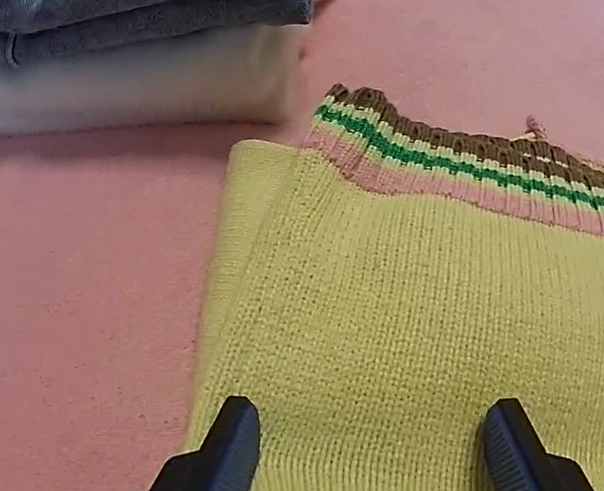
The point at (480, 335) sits 0.124 metres from the camera.
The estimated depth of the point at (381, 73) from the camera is 0.240 metres.
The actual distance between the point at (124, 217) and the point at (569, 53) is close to 0.258 metres.
